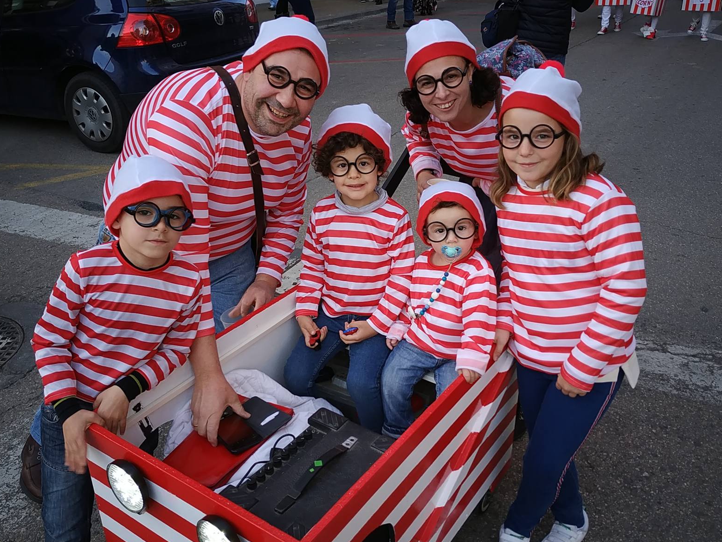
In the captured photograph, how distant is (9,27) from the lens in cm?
662

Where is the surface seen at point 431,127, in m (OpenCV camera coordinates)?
(0.31, -0.63, 2.93)

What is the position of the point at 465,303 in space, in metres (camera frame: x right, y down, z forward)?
(0.38, 0.12, 2.41)

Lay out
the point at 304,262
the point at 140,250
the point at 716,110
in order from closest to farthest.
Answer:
the point at 140,250 < the point at 304,262 < the point at 716,110

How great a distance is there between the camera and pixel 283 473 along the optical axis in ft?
6.76

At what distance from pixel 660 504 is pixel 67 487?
2274 millimetres

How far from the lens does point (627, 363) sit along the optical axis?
2.20 m

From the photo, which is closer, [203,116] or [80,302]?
[80,302]

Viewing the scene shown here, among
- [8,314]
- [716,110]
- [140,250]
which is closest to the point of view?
[140,250]

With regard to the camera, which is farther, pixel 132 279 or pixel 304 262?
pixel 304 262

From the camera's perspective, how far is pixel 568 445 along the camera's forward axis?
2225 millimetres

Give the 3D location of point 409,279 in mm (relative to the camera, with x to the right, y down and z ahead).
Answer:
(198, 34, 2705)

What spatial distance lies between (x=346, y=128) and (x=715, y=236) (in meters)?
3.61

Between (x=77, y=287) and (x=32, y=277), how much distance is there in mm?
2878

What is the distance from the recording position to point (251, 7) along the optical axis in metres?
7.15

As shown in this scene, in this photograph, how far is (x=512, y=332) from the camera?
2.34 m

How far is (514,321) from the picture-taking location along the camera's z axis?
234cm

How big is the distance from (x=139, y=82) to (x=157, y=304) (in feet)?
15.7

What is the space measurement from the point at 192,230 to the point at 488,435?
1276 millimetres

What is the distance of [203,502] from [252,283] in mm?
1401

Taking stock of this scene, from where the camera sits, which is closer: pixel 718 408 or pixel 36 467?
pixel 36 467

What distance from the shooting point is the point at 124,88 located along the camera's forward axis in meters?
6.31

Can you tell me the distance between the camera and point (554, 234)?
82.2 inches
